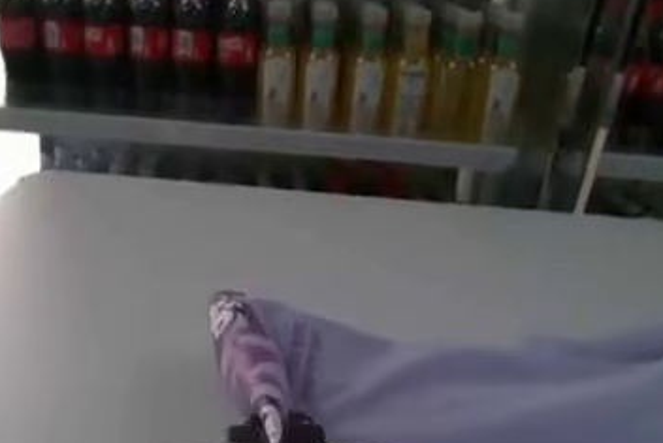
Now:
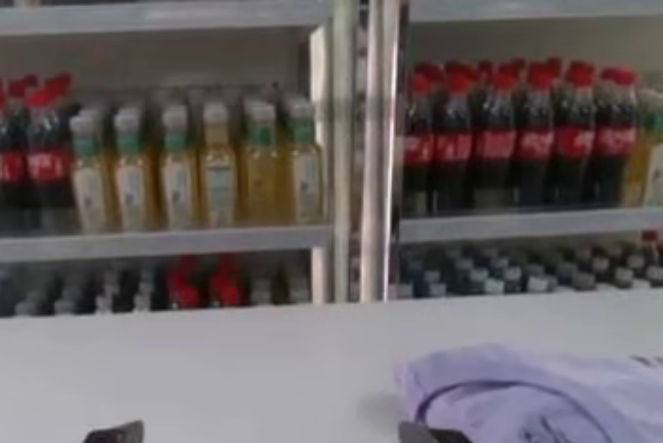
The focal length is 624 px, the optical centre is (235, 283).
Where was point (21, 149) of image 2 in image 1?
[214, 30]
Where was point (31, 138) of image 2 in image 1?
[225, 19]
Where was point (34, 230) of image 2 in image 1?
[215, 117]
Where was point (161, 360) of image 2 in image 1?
[487, 249]
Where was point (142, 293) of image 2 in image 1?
hidden
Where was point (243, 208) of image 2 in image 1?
[428, 119]
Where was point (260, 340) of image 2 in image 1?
[577, 243]
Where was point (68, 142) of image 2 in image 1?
[261, 28]
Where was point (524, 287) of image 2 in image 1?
out of view
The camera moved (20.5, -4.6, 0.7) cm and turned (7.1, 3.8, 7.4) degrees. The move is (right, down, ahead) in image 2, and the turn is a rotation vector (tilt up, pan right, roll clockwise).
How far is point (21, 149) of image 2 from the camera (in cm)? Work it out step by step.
In image 1: (214, 30)
Lens distortion: small
Without the rotation = (214, 30) rotated by (-7.1, -3.8, -7.4) degrees = (148, 122)
Shift in x = 148 - 21 = 127 px
Pixels from centre = 148 - 235 = -87 px
Depth = (focal length * move right - pixels from centre * move ahead) / shift = (624 * 20.5 - (-87) * 0.7) / 127 = (12792 - (-60.9)) / 127 = 12852.9 / 127 = 101.2 cm
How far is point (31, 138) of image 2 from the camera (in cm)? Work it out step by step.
In image 1: (225, 19)
Lens distortion: small
Without the rotation = (225, 19) rotated by (-7.1, -3.8, -7.4) degrees = (157, 111)
Shift in x = 157 - 31 = 126 px
Pixels from centre = 157 - 235 = -78 px
Depth = (focal length * move right - pixels from centre * move ahead) / shift = (624 * 20.5 - (-78) * 0.7) / 126 = (12792 - (-54.6)) / 126 = 12846.6 / 126 = 102.0 cm
